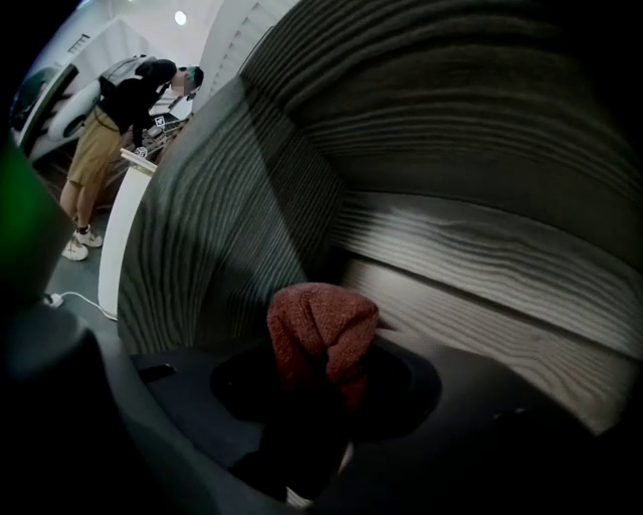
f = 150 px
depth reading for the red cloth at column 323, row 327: 75 mm
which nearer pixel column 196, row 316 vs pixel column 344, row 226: pixel column 196, row 316
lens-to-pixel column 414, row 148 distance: 62 mm
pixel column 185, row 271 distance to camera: 63 mm
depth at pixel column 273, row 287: 104 mm
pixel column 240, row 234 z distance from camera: 79 mm
